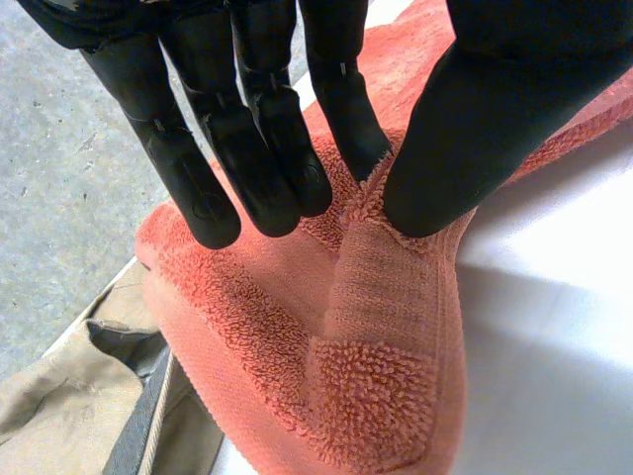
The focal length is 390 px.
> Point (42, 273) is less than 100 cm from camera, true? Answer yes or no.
Yes
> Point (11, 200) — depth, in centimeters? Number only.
47.3
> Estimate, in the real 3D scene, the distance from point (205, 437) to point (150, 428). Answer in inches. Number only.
1.3
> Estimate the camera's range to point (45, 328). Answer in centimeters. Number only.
50.5
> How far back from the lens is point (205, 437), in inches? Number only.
6.0
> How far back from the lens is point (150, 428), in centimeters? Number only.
12.4
